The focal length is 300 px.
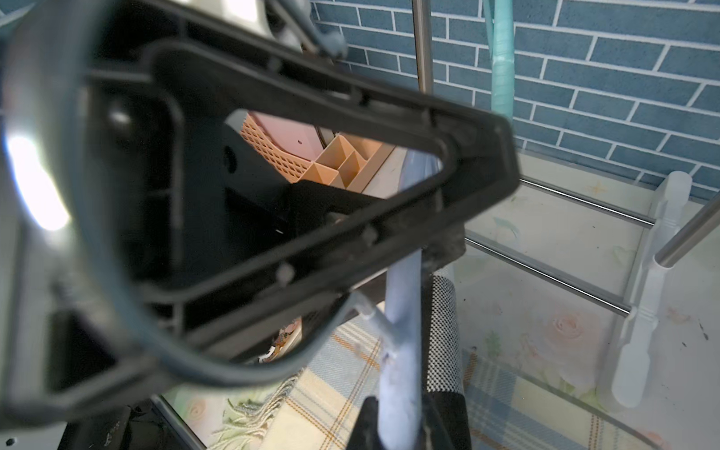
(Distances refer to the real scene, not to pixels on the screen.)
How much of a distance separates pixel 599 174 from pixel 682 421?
1.321 feet

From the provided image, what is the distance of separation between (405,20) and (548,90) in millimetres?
306

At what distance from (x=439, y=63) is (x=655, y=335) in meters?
0.580

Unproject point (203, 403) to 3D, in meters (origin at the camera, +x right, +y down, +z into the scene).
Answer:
(-0.237, 0.256, 0.478)

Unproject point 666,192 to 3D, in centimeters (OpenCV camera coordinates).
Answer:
(50.5, -5.0, 44.5)

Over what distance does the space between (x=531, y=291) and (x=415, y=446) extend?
1.541 feet

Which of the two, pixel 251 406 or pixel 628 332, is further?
pixel 251 406

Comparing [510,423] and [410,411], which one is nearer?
[410,411]

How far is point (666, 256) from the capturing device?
0.362 m

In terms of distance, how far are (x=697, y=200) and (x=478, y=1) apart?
497mm

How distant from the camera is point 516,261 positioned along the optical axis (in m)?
0.482

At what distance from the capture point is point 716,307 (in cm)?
37.8

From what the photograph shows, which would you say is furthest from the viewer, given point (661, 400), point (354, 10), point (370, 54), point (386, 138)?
point (370, 54)

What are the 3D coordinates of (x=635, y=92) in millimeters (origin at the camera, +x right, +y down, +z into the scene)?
(441, -198, 444)

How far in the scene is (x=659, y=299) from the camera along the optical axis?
0.376 metres

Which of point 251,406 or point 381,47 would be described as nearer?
point 251,406

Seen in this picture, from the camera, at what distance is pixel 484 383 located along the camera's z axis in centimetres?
38.8

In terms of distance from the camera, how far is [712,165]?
0.429 m

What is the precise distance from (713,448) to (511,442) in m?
0.229

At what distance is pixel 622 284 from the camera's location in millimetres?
427

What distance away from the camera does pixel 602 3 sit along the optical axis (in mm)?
403

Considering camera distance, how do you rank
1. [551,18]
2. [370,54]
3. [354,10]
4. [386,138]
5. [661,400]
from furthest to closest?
[370,54] → [354,10] → [551,18] → [661,400] → [386,138]

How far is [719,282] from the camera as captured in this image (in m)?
0.393
